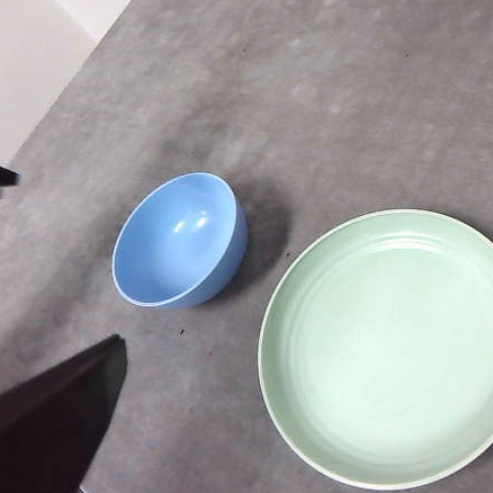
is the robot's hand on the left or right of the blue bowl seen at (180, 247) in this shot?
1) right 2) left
1) right
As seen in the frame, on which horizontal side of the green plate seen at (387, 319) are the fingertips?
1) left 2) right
1) left
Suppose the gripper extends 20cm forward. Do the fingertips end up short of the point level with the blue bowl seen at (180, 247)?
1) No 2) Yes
2) Yes
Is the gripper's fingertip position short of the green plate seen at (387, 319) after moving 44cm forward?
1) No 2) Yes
1) No
